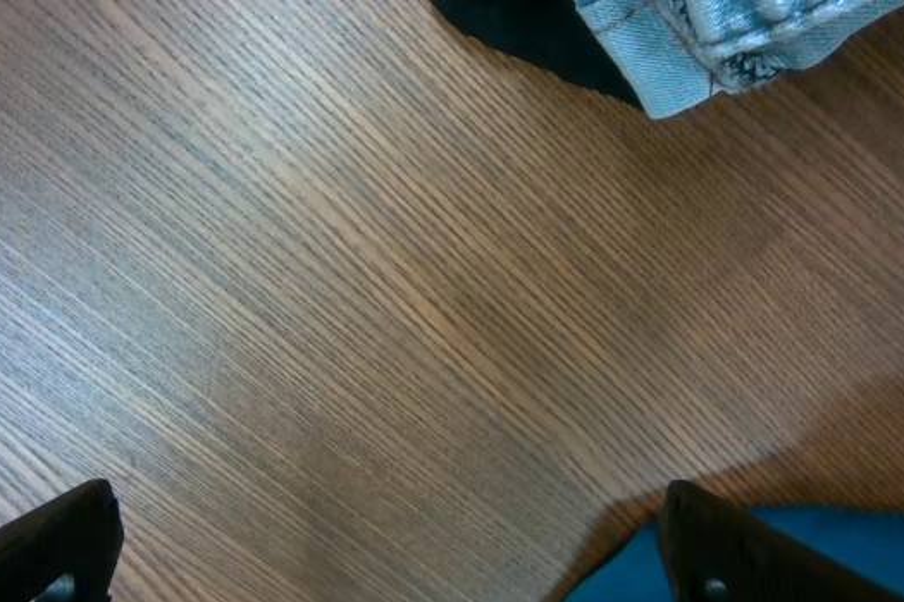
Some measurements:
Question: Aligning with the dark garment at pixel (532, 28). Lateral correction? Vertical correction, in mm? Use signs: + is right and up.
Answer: [39, 75]

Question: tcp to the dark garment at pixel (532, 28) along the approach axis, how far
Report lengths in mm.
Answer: 102

